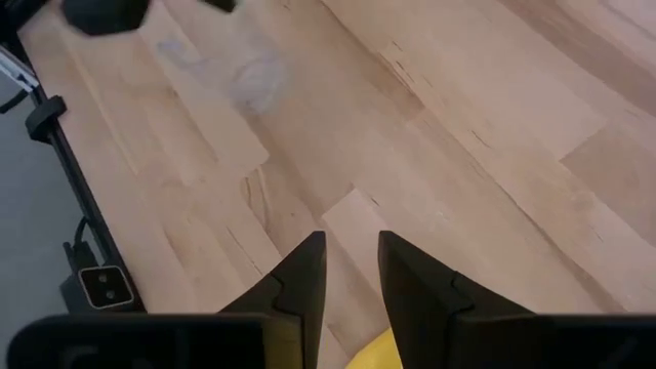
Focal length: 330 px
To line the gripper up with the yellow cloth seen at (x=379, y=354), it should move 1 in right and 6 in down.
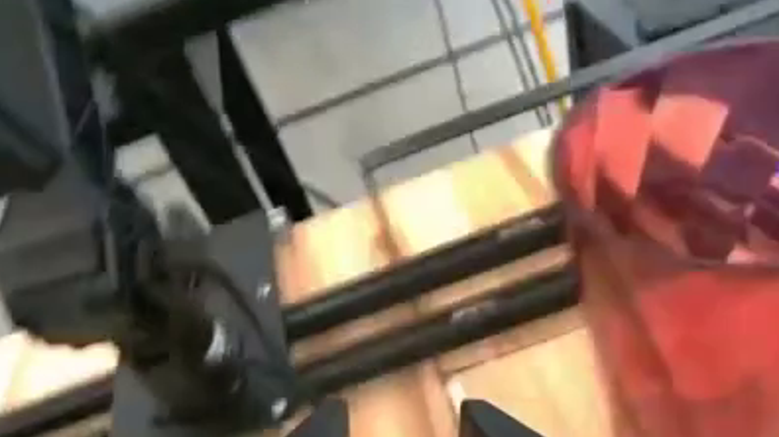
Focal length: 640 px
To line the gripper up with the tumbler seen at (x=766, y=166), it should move 4 in right and 1 in up.
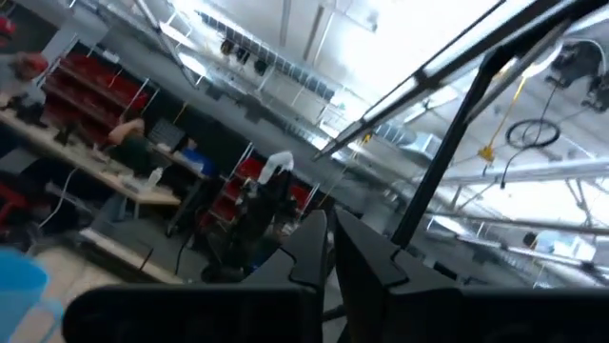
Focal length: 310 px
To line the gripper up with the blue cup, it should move 14 in left and 7 in down.
